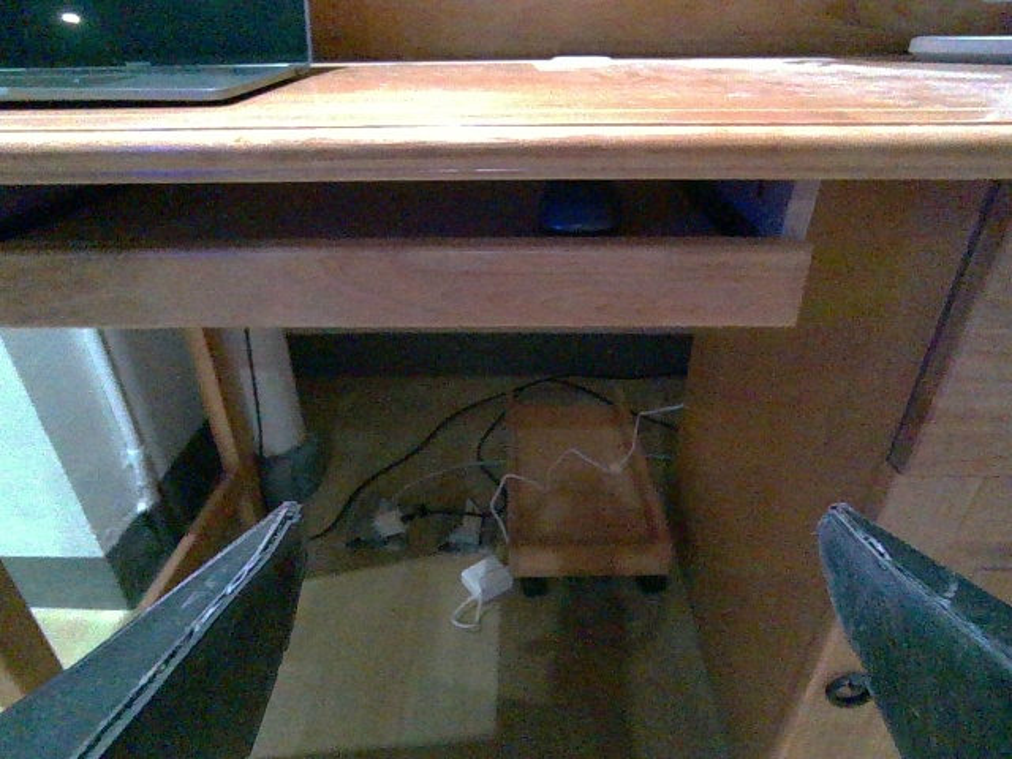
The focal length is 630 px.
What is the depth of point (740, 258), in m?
0.337
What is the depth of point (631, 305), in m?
0.350
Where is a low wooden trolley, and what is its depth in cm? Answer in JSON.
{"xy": [577, 490], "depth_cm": 104.7}
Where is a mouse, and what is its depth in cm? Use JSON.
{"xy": [581, 206], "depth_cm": 36.2}
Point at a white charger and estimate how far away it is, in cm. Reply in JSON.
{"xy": [487, 577], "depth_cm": 98.5}
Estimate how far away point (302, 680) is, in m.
0.875
